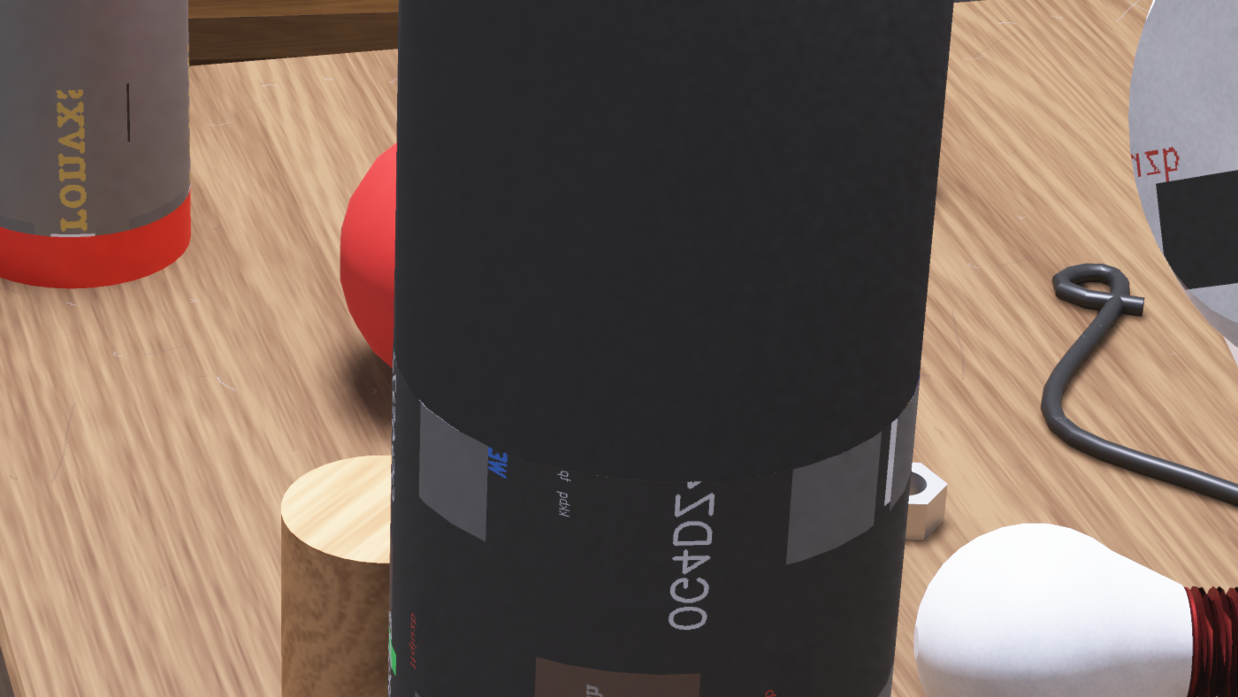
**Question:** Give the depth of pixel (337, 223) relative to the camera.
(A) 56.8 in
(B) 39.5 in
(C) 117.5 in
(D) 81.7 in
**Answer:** (B) 39.5 in

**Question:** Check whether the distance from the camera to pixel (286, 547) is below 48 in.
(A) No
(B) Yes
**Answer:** (B) Yes

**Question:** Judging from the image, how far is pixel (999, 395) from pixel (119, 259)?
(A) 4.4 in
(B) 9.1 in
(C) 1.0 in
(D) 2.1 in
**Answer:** (B) 9.1 in

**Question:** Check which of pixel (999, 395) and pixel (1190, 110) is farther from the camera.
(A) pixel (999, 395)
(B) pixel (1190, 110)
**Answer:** (A) pixel (999, 395)

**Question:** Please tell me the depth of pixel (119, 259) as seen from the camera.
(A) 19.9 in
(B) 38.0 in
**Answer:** (B) 38.0 in

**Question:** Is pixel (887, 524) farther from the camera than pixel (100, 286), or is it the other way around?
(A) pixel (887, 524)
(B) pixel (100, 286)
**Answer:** (B) pixel (100, 286)

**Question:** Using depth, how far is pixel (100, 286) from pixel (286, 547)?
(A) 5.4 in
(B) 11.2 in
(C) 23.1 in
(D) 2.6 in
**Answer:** (B) 11.2 in

